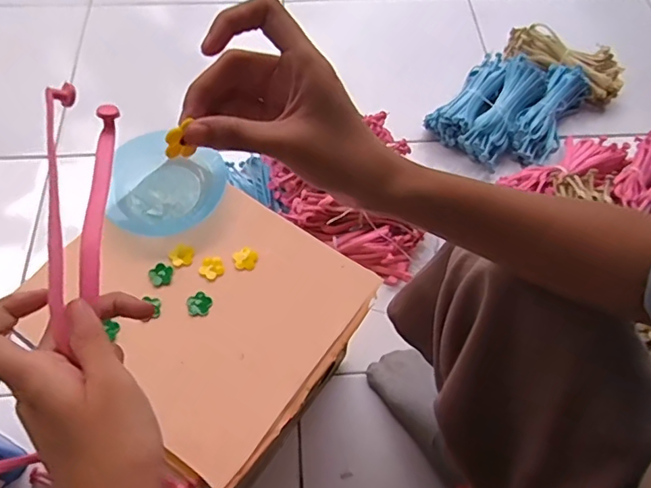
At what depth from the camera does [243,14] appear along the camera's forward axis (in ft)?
0.86

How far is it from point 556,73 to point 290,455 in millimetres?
752

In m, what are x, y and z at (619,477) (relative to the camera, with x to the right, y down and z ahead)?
(0.208, 0.165, 0.375)

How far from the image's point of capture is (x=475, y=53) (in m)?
1.15

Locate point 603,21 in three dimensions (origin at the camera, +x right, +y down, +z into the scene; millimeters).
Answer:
(570, -457, 1079)

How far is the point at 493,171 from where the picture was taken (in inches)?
34.30

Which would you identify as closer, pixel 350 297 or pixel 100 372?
pixel 100 372

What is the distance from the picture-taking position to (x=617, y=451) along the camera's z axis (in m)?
0.37

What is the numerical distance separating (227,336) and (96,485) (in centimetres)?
26.8

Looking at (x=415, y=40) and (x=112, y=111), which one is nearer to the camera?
(x=112, y=111)

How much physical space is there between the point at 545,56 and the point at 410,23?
32.0 centimetres

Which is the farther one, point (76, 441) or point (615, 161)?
point (615, 161)

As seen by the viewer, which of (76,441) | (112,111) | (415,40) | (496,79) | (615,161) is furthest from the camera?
(415,40)

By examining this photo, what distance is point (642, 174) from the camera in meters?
0.81

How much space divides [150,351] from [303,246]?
0.565 ft

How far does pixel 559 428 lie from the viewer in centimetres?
38.9

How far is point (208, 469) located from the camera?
43.1cm

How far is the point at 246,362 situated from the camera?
480 millimetres

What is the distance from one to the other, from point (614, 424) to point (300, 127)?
30.2 centimetres

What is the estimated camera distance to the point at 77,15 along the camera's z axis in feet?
3.42

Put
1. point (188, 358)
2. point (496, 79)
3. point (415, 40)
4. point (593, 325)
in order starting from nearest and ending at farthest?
1. point (593, 325)
2. point (188, 358)
3. point (496, 79)
4. point (415, 40)

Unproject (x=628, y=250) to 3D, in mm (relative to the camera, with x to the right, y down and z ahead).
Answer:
(178, 4, 311)

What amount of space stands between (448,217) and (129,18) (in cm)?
98.7
